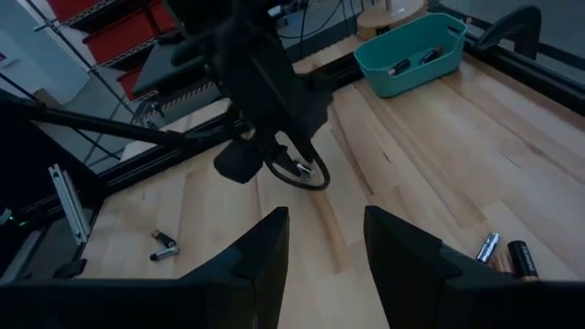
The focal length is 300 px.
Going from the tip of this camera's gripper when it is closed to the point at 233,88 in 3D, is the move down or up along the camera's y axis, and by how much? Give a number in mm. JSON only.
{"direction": "up", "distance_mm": 83}

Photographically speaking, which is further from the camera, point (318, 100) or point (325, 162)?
point (325, 162)

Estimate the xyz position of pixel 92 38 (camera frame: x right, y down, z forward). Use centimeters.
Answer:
(-149.7, -94.2, 217.5)

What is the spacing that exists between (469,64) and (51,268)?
76.5 cm

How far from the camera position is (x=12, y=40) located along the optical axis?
3473 millimetres

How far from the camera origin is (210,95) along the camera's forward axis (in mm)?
823

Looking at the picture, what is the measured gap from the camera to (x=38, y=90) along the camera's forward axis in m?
3.716

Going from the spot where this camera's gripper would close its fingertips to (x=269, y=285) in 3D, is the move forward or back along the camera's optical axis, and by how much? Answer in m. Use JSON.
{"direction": "back", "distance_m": 0.038}

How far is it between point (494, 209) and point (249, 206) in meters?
0.295

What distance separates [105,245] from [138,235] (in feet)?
0.225

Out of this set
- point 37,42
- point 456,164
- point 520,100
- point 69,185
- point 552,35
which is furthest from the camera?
point 37,42

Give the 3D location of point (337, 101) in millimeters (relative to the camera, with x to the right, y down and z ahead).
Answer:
(74, -112, 518)

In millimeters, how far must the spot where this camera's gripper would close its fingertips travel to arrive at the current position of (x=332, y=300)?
215

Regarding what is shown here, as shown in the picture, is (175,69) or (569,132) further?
(175,69)

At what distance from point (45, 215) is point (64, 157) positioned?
0.177 meters

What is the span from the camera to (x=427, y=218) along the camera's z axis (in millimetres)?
311

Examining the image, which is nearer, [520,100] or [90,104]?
[520,100]

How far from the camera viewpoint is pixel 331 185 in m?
0.393

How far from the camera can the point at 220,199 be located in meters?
0.459

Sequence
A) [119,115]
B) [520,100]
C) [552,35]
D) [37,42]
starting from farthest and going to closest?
[37,42] > [119,115] > [552,35] > [520,100]

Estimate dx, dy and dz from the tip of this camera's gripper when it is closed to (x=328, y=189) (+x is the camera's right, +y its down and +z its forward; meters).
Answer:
(0.033, 0.012, 0.280)

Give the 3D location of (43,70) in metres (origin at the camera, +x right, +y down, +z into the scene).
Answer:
(-3.120, -1.182, 3.646)

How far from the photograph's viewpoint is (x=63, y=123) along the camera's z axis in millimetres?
488

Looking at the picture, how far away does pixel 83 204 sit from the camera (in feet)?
1.847

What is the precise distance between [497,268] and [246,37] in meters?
0.283

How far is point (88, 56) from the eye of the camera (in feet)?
7.471

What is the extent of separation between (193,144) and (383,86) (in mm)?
356
